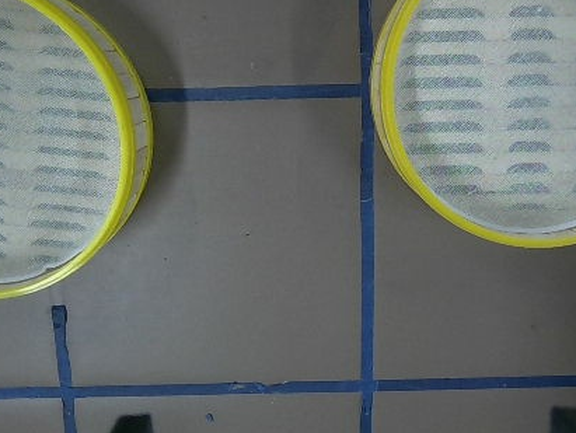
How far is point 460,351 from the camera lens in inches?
20.57

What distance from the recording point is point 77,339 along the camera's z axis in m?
0.53

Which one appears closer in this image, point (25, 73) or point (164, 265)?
point (25, 73)

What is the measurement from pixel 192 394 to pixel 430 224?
9.25 inches

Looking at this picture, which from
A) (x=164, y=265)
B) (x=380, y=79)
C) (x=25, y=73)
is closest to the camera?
(x=380, y=79)

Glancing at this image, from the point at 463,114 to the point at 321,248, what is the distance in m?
0.15

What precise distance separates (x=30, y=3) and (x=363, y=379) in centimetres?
36.7

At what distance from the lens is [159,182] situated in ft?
1.63

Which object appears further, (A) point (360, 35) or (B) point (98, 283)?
(B) point (98, 283)

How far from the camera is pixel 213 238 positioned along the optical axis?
0.51 metres

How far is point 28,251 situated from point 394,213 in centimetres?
27.3

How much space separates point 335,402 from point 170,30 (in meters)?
0.32

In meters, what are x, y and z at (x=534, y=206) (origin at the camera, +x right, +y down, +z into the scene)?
(0.178, -0.007, 0.467)

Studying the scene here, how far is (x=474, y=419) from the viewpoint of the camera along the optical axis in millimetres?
535

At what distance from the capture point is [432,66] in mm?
447

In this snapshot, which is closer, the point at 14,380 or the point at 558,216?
the point at 558,216

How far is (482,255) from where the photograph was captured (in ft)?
1.66

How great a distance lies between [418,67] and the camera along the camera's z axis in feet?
1.46

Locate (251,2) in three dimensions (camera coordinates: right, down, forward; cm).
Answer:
(-2.6, -15.4, 46.3)

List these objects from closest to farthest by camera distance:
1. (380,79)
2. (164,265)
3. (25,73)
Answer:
(380,79), (25,73), (164,265)

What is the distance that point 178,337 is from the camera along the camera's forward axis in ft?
1.72

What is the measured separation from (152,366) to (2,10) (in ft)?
0.95

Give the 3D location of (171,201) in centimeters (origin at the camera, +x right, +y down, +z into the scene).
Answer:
(-8.9, -1.2, 49.9)
